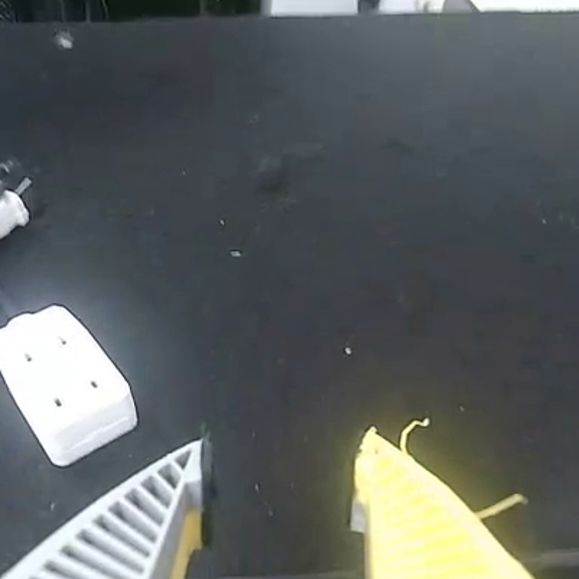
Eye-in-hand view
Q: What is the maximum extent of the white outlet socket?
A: 2.1 inches
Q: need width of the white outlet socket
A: 1.2 inches
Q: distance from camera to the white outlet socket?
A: 8.0 inches
